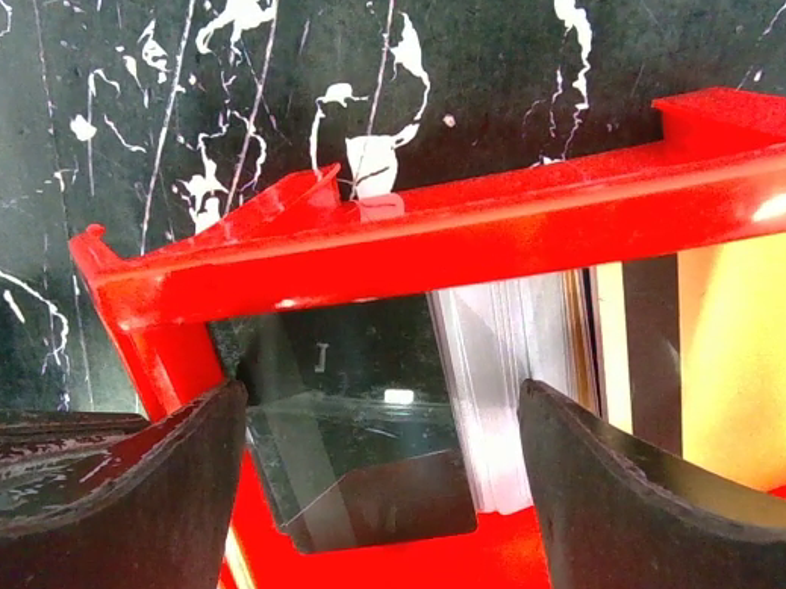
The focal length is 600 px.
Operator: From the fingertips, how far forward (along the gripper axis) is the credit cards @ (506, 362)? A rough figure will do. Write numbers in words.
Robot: Nine millimetres.
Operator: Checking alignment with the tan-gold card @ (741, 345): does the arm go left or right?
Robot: Right.
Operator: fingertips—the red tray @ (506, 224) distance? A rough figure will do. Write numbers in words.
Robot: Eighty-one millimetres.
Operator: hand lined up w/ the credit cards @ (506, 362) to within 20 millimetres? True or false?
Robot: False.
